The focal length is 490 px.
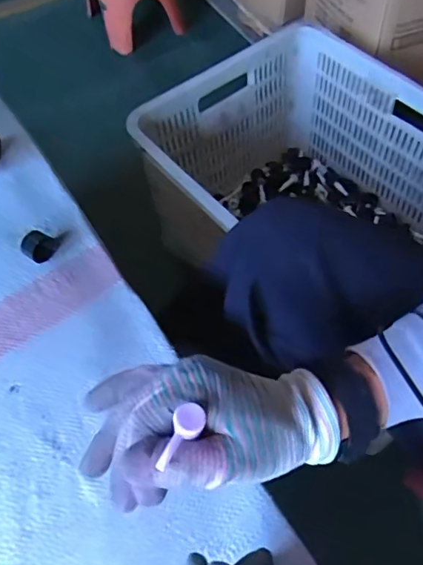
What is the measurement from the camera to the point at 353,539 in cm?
77.7

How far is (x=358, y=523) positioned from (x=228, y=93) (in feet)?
2.59

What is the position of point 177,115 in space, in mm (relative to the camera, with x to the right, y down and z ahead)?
(-62, -305, 889)

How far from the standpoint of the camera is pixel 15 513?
0.41 m

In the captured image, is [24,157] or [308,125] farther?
[308,125]

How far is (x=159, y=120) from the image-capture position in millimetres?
857

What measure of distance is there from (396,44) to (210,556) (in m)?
1.01

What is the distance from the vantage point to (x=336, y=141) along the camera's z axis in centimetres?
107.1

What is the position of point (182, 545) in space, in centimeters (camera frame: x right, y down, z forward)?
(-2.2, 20.0, 38.5)

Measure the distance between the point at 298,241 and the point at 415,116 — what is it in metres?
0.55

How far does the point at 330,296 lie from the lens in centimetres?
42.8

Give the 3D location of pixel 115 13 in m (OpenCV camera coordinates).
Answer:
(-0.295, -0.829, 1.494)

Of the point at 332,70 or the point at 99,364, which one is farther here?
the point at 332,70

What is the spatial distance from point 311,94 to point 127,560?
0.97 metres

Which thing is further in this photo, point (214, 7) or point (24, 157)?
point (214, 7)

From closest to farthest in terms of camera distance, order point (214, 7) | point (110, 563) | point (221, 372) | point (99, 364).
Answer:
point (221, 372) → point (110, 563) → point (99, 364) → point (214, 7)

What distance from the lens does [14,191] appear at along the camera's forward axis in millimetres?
595

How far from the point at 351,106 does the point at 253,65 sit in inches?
8.23

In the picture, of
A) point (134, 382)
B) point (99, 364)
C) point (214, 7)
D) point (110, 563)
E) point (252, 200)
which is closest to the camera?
point (134, 382)

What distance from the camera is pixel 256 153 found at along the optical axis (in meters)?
1.14

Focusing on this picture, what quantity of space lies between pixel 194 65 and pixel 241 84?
788 millimetres

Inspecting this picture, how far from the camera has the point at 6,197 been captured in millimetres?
591

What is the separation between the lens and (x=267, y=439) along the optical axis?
0.28 m
